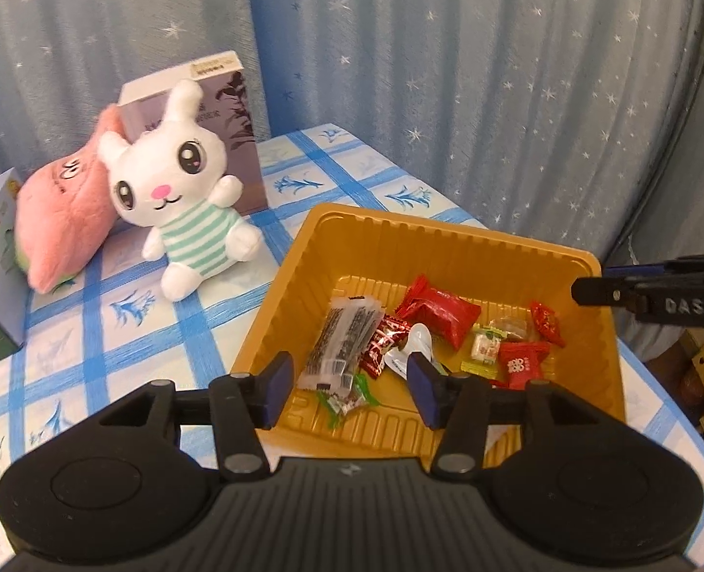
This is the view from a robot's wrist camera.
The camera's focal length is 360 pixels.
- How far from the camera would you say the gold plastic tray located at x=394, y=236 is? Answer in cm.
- It's about 32.2 centimetres away.
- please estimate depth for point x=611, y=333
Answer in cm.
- About 23.4 centimetres.
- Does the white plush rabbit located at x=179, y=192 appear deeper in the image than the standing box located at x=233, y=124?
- no
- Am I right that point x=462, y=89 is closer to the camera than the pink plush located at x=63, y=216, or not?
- no
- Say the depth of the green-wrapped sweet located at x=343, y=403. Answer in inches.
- Looks like 10.2 inches.
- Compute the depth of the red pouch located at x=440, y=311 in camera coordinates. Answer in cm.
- Maybe 29.6 centimetres.
